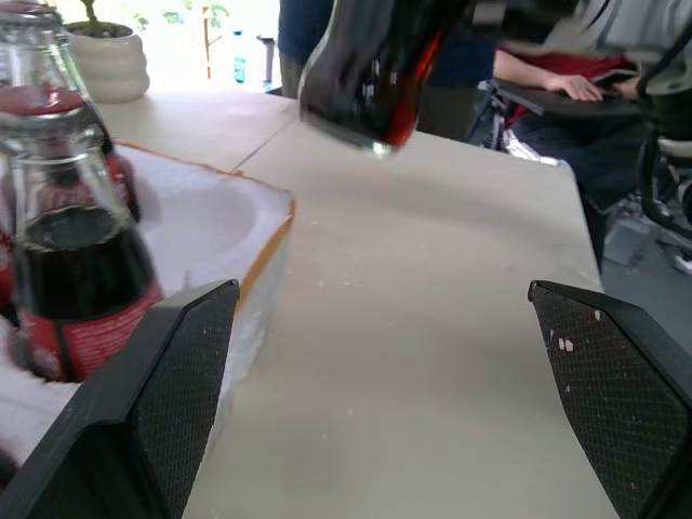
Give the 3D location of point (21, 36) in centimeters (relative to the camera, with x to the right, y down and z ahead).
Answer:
(-14.9, -10.4, 19.4)

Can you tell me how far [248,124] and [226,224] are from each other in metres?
0.390

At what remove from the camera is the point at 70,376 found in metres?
0.164

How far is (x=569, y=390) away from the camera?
0.283 feet

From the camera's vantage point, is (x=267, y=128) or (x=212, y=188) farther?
(x=267, y=128)

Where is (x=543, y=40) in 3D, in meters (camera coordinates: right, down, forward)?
(0.101, -0.113, 0.216)

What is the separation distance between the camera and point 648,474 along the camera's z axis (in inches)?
2.50

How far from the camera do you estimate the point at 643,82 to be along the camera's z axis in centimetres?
28.3

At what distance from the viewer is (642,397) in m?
0.065

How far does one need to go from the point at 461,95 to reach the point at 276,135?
1.326 feet

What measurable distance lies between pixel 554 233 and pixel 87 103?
455mm

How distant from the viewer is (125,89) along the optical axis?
0.579 meters

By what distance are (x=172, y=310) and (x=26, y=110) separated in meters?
0.096

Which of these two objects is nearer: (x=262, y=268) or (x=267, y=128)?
(x=262, y=268)

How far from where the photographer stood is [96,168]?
0.479ft

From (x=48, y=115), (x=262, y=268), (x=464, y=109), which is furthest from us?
(x=464, y=109)

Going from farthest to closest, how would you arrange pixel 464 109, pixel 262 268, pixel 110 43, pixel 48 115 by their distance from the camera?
pixel 464 109 → pixel 110 43 → pixel 262 268 → pixel 48 115

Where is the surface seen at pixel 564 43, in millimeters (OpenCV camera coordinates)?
(120, -120, 231)

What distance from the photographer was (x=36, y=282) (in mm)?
150

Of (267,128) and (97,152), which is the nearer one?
(97,152)

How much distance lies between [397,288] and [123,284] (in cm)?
23.1

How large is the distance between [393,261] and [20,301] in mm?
278

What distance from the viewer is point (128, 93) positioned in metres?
0.585
